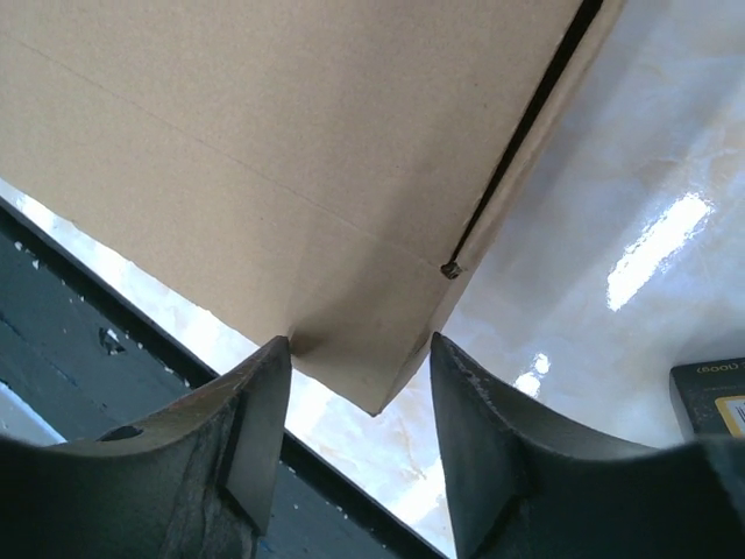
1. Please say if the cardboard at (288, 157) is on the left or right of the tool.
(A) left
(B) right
A
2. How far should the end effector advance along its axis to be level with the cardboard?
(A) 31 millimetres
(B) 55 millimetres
A
